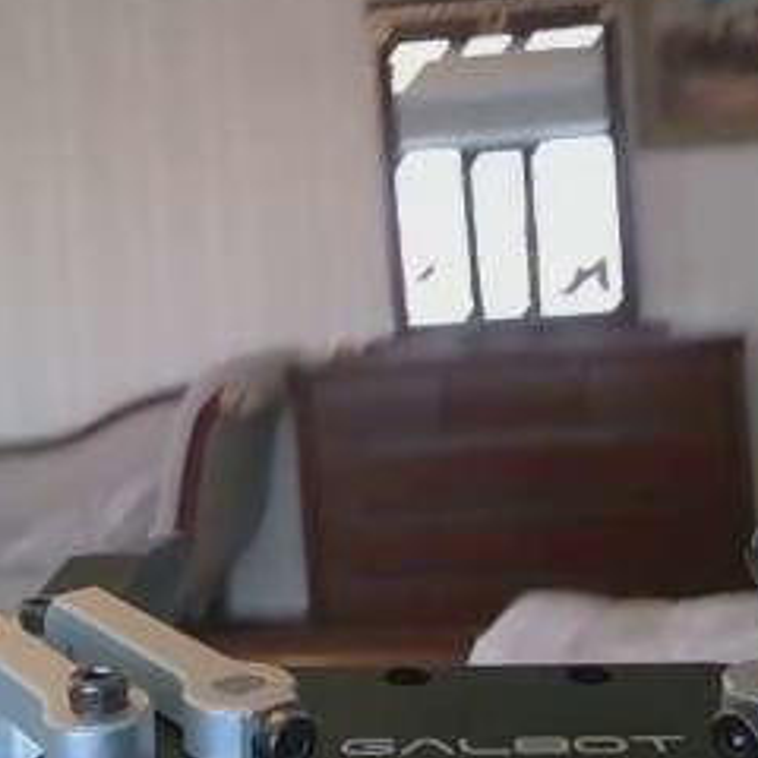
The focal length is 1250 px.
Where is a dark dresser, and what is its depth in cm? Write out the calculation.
Pixel: (525, 478)
Edge pixels: (302, 495), (750, 464)
Apparent size = √((750 - 302)² + (495 - 464)²) = 449 px
Physical size ≈ 114.2 cm
Depth = focal length × physical size / apparent size = 1250 × 114.2 / 449 = 317.9 cm
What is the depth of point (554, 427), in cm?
317.0
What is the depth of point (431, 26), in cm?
362.9
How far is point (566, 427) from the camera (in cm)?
316.7
